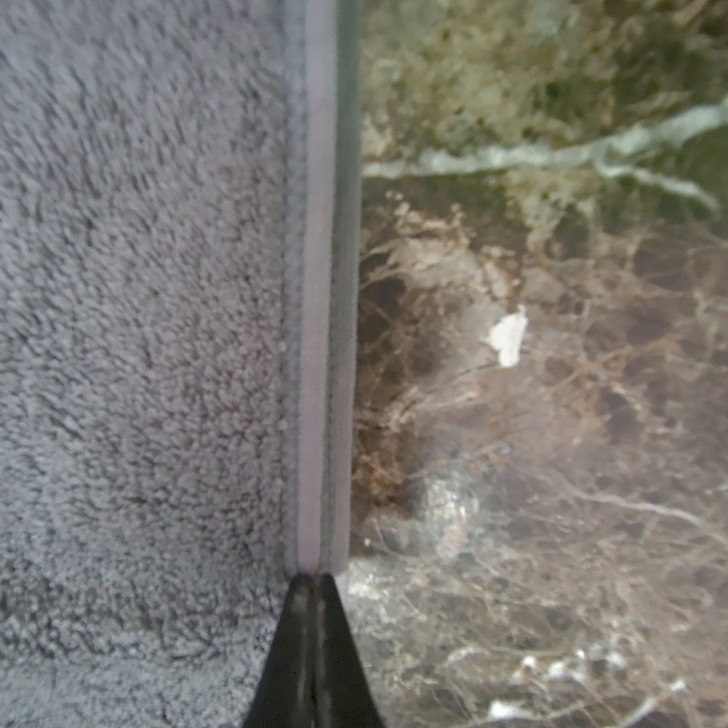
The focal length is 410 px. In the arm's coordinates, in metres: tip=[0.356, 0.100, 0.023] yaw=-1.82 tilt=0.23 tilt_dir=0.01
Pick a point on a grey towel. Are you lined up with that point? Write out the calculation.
Grey towel: at (44, 198)
Spot straight below the gripper: (307, 571)
Gap right in the picture ≈ -0.046 m
Gap up in the picture ≈ 0.081 m
Picture right, in the arm's axes = (cos(yaw), sin(yaw)) = (cos(-1.82), sin(-1.82)) = (-0.247, -0.969)
Picture up, in the arm's axes = (-sin(yaw), cos(yaw)) = (0.969, -0.247)
Move = gap right × picture right + gap up × picture up = -0.046 × (-0.247, -0.969) + 0.081 × (0.969, -0.247) = (0.090, 0.025) m
New position = tip + move = (0.356, 0.100) + (0.090, 0.025) = (0.446, 0.125) m
Length of the move = √(0.090² + 0.025²) = 0.093 m
Lined up (within 0.02 m)? 0.093 ≥ 0.02, so no
